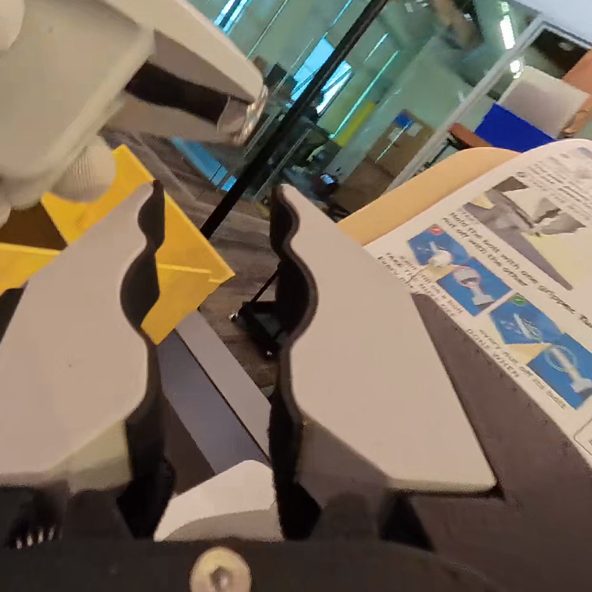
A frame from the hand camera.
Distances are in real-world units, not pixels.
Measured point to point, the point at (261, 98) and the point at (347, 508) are 10.4 centimetres apart.
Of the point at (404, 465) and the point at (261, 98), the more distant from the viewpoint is the point at (261, 98).
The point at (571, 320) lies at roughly 31.9 centimetres from the camera.
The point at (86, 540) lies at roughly 5.6 centimetres from the camera.
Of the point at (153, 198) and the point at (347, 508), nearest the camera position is the point at (347, 508).
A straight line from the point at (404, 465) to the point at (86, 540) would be 4.0 centimetres long.
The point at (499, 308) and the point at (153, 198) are 25.2 centimetres apart.
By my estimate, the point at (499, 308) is 31.7 centimetres from the camera.
